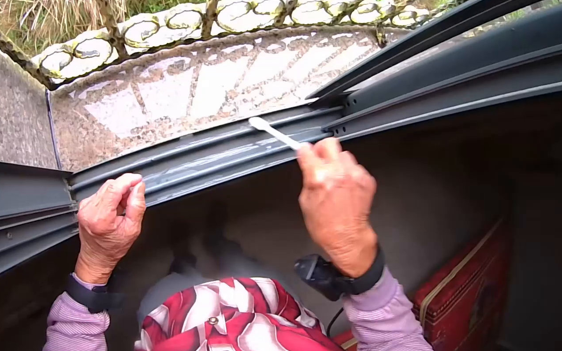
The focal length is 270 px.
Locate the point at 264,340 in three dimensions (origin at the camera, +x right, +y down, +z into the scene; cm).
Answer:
(-1.2, 16.7, 23.7)

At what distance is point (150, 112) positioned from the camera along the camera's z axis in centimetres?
34.4

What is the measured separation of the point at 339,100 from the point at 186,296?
15.29 inches

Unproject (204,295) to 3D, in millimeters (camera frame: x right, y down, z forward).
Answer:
(-104, 170, 345)

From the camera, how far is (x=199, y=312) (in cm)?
31.4

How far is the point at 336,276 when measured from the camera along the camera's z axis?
0.904 feet

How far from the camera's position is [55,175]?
10.13 inches

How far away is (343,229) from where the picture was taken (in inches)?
9.84

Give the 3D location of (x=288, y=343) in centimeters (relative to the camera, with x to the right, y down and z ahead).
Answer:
(1.3, 16.5, 23.2)

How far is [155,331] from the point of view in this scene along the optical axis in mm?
317

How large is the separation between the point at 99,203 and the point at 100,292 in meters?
0.114

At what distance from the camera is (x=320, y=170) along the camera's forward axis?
0.252m

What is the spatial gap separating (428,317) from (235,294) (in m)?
1.237

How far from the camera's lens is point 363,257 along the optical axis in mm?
256

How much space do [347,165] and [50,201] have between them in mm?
338

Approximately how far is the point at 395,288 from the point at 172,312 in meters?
0.302

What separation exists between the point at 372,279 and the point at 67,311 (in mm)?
342

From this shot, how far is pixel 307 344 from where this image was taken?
0.230m
